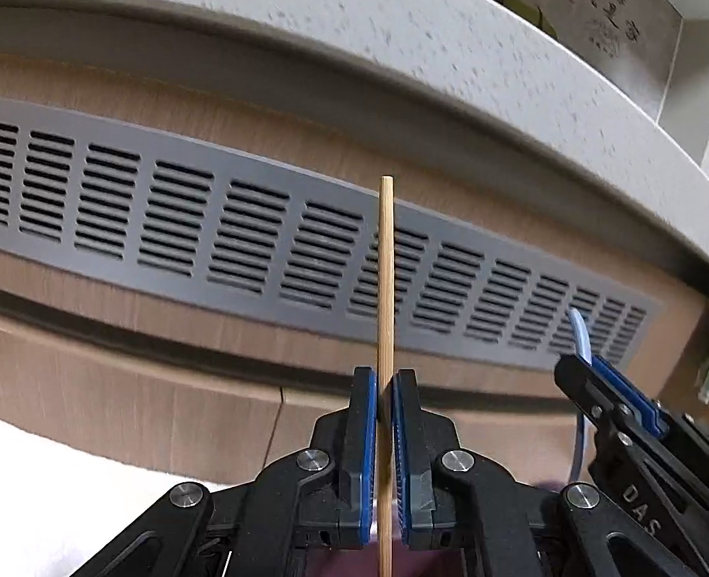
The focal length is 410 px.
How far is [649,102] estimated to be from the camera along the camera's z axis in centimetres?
79.9

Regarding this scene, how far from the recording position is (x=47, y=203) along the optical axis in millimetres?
159

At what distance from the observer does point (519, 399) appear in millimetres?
293

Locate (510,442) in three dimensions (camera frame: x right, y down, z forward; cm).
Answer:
(12.7, 12.9, 30.5)

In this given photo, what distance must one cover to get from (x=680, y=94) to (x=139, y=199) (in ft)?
4.06

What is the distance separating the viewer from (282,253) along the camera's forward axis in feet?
0.65

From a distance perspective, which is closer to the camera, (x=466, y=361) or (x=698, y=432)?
(x=698, y=432)

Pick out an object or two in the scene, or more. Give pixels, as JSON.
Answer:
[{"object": "white cloth", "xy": [14, 521]}, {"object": "thin wooden chopstick", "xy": [386, 288]}]

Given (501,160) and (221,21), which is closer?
(221,21)

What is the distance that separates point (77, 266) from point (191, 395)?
10.0cm

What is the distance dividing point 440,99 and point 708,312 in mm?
390

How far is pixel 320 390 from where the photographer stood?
0.816 feet

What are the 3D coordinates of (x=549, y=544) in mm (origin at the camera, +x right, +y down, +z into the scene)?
(34, 47, 57)

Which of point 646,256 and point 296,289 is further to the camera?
point 646,256

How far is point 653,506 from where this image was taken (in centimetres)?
8.6

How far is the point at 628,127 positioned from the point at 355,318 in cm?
19.2

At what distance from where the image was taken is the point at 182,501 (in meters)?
0.06

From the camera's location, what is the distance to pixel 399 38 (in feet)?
0.47
